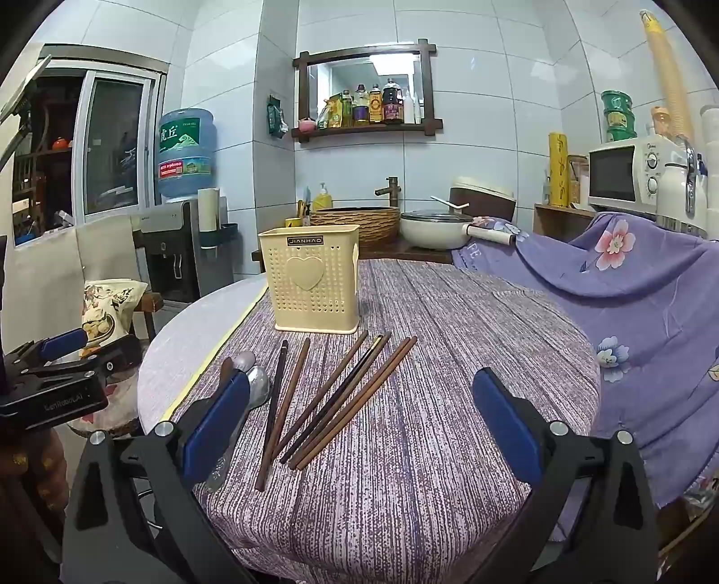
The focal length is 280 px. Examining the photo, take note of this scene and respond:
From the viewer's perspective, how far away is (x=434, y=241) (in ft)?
3.09

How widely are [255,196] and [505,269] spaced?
1.01m

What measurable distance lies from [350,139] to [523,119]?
0.93 m

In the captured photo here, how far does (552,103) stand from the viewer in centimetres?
95.1

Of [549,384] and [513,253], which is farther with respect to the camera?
[513,253]

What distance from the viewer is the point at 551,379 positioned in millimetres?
264

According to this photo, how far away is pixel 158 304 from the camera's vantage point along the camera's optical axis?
560mm

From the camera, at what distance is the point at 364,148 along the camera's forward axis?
129.0cm

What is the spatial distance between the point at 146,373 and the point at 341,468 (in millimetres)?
309

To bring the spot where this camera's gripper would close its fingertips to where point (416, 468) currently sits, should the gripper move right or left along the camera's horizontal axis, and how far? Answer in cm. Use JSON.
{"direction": "right", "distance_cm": 4.5}

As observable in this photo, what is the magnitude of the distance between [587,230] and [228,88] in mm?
1560

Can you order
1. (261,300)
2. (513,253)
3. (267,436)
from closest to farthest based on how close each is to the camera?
(267,436) → (261,300) → (513,253)

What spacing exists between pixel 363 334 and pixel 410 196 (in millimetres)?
1094

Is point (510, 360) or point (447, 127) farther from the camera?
point (447, 127)

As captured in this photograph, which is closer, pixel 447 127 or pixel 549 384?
pixel 549 384

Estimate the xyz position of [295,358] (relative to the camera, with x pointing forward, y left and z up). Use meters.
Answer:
(0.353, 0.084, -0.091)

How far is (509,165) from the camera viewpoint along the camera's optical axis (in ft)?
3.77

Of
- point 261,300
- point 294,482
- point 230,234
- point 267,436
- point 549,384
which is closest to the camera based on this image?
point 294,482

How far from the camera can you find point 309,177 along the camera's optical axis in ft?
4.59

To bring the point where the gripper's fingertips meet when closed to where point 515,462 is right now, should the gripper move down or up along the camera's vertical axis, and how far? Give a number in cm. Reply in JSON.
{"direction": "down", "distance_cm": 1.8}

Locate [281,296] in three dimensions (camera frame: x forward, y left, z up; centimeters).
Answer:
(41.1, 11.8, -1.0)

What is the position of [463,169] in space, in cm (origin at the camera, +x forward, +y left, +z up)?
(121.8, -51.6, 59.9)

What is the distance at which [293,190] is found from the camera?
141.0 cm

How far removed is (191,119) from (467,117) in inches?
50.28

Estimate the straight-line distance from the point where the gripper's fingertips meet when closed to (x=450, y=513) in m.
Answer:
0.14

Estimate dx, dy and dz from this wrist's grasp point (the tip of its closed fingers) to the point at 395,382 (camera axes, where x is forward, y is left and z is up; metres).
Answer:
(0.170, -0.039, -0.069)

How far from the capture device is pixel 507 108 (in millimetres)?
1042
